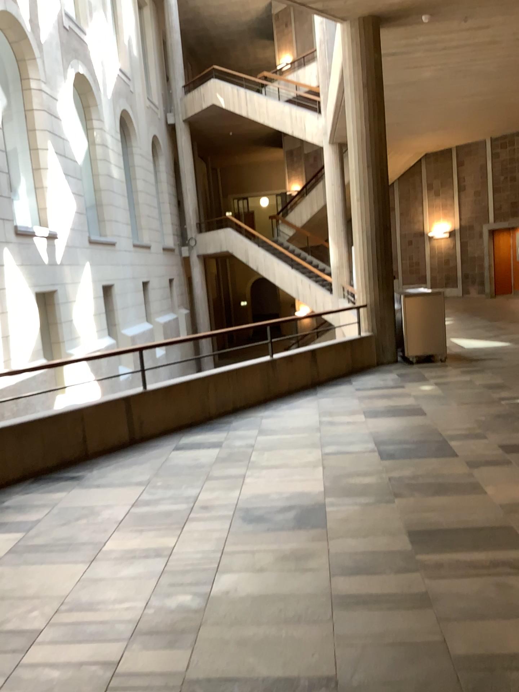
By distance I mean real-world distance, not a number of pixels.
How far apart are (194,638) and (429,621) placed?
103 centimetres

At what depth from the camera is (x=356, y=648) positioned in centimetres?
238

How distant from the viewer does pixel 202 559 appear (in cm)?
321

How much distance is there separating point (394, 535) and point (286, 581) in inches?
29.3

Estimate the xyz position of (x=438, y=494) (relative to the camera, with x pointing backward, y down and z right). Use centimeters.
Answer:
(-381, 103, 118)

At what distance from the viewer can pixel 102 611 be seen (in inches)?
110

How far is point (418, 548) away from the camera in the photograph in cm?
313

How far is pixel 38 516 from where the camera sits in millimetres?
4043

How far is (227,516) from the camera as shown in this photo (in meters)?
3.74

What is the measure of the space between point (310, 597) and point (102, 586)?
110cm

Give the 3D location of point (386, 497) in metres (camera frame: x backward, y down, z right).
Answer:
(-3.82, 1.05, 0.85)

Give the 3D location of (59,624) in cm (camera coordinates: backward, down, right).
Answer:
(-273, 135, -94)

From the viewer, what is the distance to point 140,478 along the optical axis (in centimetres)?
462

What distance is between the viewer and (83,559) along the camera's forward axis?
334 cm

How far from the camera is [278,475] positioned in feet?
14.4
